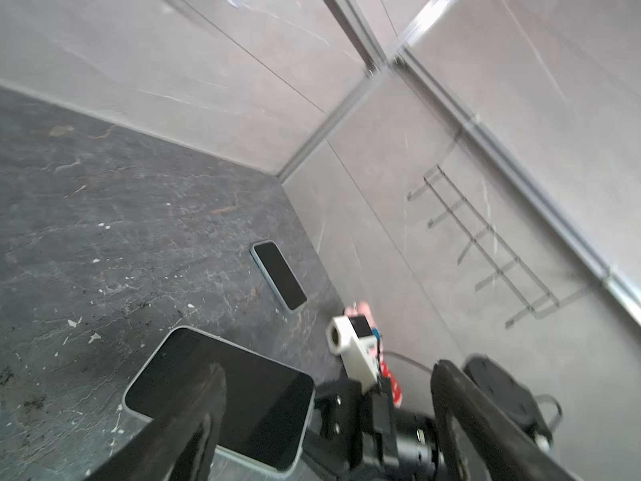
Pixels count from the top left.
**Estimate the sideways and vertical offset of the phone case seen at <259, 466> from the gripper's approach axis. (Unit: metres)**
left: 0.052 m and down: 0.154 m

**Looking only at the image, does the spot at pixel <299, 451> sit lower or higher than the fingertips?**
lower

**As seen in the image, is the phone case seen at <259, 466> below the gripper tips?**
yes

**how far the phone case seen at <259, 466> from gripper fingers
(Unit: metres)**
0.169 m

